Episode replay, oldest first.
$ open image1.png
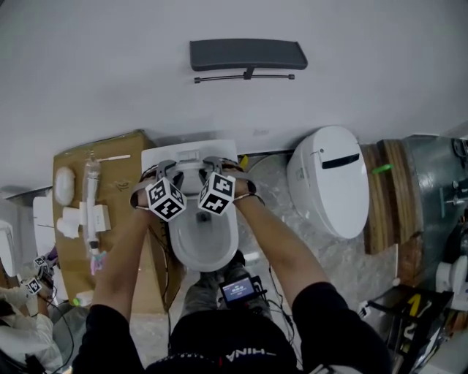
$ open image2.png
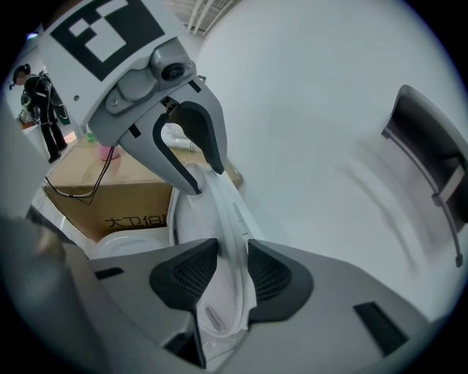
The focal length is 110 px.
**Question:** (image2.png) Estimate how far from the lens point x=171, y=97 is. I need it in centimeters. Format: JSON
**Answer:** {"result_cm": 7.7}

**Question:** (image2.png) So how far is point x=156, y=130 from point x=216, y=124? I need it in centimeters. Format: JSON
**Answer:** {"result_cm": 6.5}

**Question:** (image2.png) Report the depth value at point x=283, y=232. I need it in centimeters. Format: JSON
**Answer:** {"result_cm": 31.1}

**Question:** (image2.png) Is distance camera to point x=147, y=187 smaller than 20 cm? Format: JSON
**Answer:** {"result": false}

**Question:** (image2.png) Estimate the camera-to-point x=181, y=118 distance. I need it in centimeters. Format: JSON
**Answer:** {"result_cm": 11.7}

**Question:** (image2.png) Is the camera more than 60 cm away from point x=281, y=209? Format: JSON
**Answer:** {"result": false}

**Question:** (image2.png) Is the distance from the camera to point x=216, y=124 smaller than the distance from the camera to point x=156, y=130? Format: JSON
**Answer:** {"result": false}

